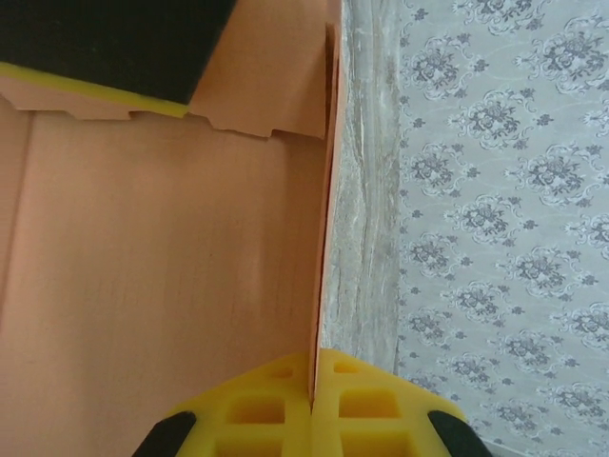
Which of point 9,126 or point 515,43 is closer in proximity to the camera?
point 9,126

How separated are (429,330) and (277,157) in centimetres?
49.6

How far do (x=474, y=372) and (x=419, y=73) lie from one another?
1.360ft

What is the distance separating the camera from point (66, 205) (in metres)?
0.12

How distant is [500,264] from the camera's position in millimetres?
458

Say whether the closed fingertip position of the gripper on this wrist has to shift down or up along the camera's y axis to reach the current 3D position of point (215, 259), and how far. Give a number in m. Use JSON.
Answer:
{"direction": "up", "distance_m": 0.025}

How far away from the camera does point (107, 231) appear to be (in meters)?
0.12

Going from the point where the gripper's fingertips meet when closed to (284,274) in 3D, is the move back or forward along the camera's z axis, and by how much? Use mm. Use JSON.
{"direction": "forward", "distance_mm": 29}

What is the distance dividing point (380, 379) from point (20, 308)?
0.12m

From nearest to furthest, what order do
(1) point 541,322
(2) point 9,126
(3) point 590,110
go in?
(2) point 9,126
(3) point 590,110
(1) point 541,322

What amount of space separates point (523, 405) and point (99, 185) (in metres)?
0.60

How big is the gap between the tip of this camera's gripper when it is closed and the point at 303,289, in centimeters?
3.2

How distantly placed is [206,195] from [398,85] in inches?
14.06

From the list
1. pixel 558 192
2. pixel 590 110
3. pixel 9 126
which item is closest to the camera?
pixel 9 126

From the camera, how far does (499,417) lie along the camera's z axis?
21.10 inches

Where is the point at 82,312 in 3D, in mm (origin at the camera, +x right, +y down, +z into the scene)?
(-76, 28, 125)

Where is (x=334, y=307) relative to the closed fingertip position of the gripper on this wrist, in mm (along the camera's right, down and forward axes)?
(25, 36, 245)

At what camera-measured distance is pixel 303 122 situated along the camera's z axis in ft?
0.35

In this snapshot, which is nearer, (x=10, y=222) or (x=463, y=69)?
(x=10, y=222)

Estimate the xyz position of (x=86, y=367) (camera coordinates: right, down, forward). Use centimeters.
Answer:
(-7.6, 4.8, 12.7)

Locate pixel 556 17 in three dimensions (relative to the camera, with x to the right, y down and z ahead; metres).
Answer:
(0.237, -0.200, 0.349)

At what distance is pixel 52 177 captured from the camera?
11.8 cm

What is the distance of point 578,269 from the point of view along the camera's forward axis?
41.7 cm

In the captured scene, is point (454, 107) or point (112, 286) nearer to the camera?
point (112, 286)

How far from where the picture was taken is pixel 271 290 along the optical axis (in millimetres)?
123

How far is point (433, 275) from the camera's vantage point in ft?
1.67

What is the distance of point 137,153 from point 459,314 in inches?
19.44
